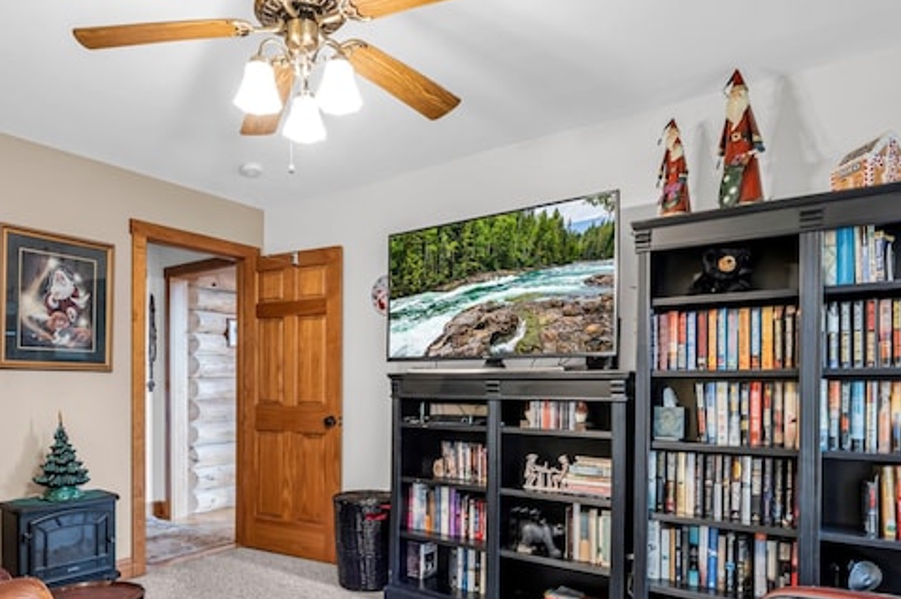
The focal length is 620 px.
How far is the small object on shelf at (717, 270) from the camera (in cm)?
260.0
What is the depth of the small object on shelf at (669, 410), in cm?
266.0
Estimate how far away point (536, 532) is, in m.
3.09
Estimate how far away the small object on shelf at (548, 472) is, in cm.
309.0
